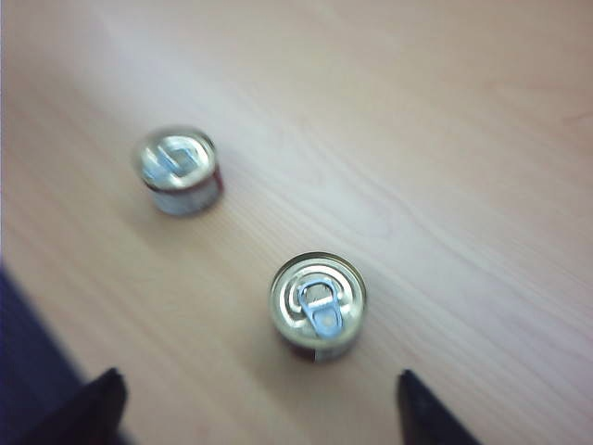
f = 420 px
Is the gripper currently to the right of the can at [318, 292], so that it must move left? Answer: Nope.
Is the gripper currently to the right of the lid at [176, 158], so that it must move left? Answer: Yep.
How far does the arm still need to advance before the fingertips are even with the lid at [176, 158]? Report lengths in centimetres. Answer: The lid at [176, 158] is 20.4 centimetres ahead.
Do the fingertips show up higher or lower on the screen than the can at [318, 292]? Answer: The fingertips are lower in the picture.
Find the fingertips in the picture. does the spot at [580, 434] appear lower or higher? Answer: In the picture, the spot at [580, 434] appears lower than the fingertips.
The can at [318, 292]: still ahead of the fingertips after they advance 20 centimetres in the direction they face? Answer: Nope.
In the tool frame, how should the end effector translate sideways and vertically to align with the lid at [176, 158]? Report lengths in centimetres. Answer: The sideways and vertical offset from the gripper's axis to the lid at [176, 158] is 8.1 centimetres to the left and 3.2 centimetres down.
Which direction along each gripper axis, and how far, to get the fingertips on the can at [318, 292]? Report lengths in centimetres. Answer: Move the gripper 1.6 centimetres to the right, 7.1 centimetres down and 11.4 centimetres forward.
